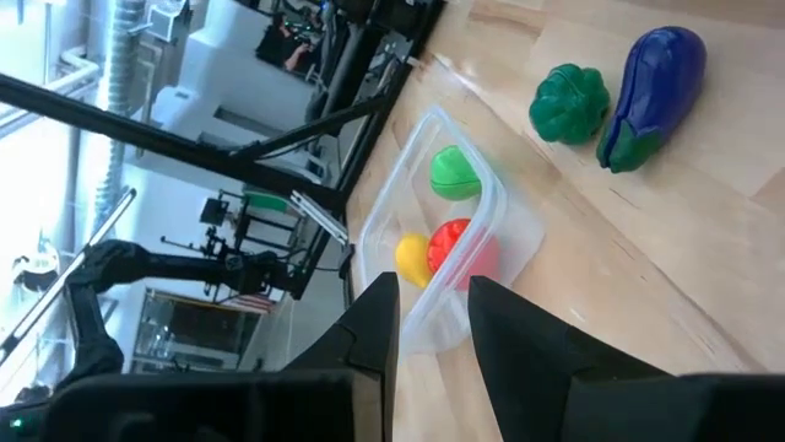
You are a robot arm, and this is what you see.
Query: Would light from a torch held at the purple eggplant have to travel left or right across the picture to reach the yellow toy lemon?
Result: left
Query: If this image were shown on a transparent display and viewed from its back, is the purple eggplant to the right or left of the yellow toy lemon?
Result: left
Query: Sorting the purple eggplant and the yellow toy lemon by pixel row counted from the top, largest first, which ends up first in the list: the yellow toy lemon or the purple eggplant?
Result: the yellow toy lemon
